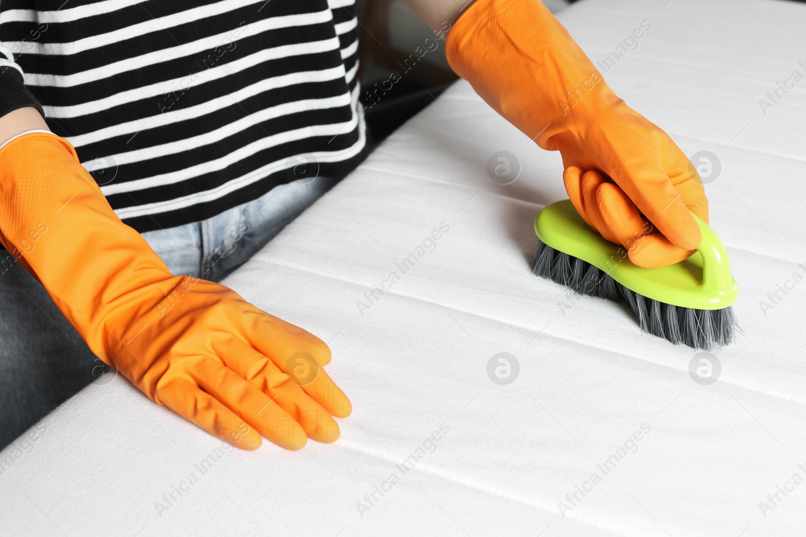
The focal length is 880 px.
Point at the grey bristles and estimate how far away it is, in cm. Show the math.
Position in the image: (640, 304)
Opposite edges: (534, 257), (730, 341)
Span in the image = sqrt((730 - 534)^2 + (341 - 257)^2) = 213 px
True span: about 13.6 cm
Distance = focal length * true span / span in the image = 880 * 13.6 / 213 = 56.2 cm
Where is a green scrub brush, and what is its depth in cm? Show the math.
Position in the image: (645, 290)
Opposite edges: (535, 232), (735, 319)
Span in the image = sqrt((735 - 535)^2 + (319 - 232)^2) = 218 px
True span: about 13.8 cm
Distance = focal length * true span / span in the image = 880 * 13.8 / 218 = 55.7 cm
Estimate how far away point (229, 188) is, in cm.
71.3
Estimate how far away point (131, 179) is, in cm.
68.0
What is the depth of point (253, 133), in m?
0.718
